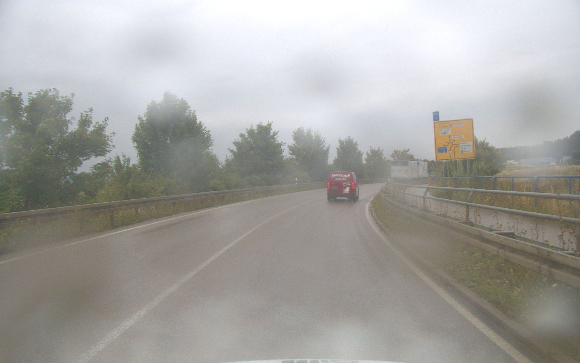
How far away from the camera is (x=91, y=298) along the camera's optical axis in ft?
20.3

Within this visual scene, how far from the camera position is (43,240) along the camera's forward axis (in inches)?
429

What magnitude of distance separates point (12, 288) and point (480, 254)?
716cm

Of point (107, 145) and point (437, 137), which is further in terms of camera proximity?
point (437, 137)

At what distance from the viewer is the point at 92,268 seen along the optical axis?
26.7ft

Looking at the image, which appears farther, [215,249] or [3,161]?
[3,161]

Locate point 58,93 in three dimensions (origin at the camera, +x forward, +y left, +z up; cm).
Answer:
(1767, 856, 292)

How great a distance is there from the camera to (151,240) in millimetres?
12004

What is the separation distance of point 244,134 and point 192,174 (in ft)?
70.8

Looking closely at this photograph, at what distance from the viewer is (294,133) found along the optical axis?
224 ft

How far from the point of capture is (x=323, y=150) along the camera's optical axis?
67819mm

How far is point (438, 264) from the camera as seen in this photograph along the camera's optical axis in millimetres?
8273

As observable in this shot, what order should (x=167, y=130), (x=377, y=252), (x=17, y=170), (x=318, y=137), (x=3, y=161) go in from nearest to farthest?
(x=377, y=252) < (x=17, y=170) < (x=3, y=161) < (x=167, y=130) < (x=318, y=137)

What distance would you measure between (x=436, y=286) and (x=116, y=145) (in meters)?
15.0

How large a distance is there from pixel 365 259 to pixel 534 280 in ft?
12.3

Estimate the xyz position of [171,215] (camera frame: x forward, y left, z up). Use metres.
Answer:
(19.33, 4.88, -1.41)

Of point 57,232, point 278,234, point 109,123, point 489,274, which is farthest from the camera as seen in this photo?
point 109,123

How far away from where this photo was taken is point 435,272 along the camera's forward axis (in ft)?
26.9

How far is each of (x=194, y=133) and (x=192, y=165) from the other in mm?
2377

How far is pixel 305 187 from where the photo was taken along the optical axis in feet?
170

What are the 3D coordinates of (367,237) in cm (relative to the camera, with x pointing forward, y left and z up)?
(1306, -195, -151)

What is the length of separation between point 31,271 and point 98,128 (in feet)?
41.1

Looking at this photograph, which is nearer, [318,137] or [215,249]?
[215,249]
